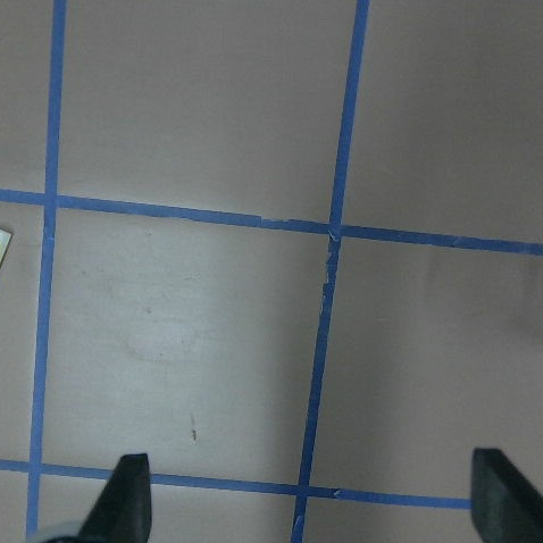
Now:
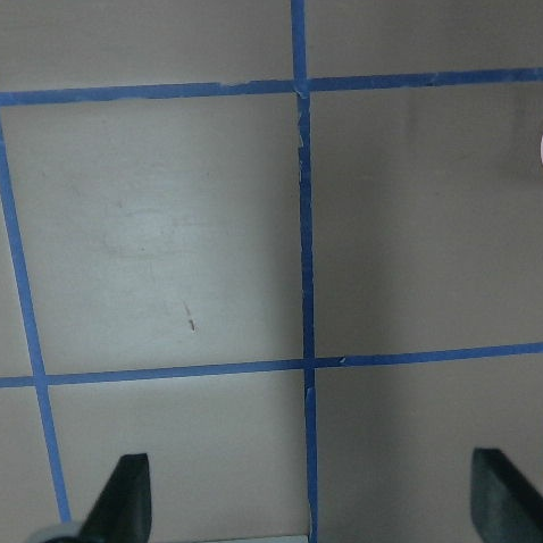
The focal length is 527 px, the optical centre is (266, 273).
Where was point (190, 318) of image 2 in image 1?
[193, 428]
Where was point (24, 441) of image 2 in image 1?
[5, 527]
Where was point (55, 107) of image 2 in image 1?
[107, 215]
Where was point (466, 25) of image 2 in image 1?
[489, 200]
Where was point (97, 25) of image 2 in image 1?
[160, 152]
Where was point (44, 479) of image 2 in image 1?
out of view
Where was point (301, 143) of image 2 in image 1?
[327, 280]
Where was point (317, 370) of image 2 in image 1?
[309, 499]
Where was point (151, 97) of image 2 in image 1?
[197, 219]
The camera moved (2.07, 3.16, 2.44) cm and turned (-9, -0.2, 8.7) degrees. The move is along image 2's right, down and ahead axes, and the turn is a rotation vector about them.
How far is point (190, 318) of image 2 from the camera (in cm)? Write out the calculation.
Same point in image 1: (193, 428)
Lens distortion: small
Without the rotation = (193, 428) rotated by (9, 0.2, -8.7) degrees = (215, 350)
Parallax in y = 350 - 318 = 32 px
Pixels from centre = 350 - 273 = 77 px
Depth = (focal length * move down - pixels from centre * move ahead) / parallax = (527 * 3.16 - 77 * 2.44) / 32 = (1665.32 - 187.88) / 32 = 1477.44 / 32 = 46.2 cm
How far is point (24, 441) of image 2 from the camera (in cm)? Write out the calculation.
Same point in image 1: (5, 527)
Lens distortion: small
Without the rotation = (5, 527) rotated by (9, 0.2, -8.7) degrees = (57, 464)
Parallax in x = 57 - 24 = 33 px
Pixels from centre = 57 - 266 = -209 px
Depth = (focal length * move right - pixels from centre * move ahead) / parallax = (527 * 2.07 - (-209) * 2.44) / 33 = (1090.89 - (-509.96)) / 33 = 1600.85 / 33 = 48.5 cm
